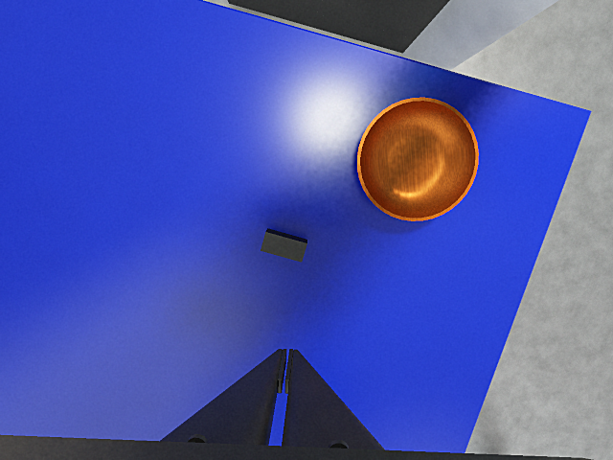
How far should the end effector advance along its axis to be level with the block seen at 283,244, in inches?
8.5 inches.
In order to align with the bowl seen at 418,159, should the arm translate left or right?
Right.
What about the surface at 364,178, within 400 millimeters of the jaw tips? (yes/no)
Yes.
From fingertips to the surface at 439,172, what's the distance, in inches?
11.2 inches.
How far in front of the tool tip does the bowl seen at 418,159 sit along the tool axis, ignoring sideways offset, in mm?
240 millimeters.
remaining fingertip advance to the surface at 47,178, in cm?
23.1 centimeters.
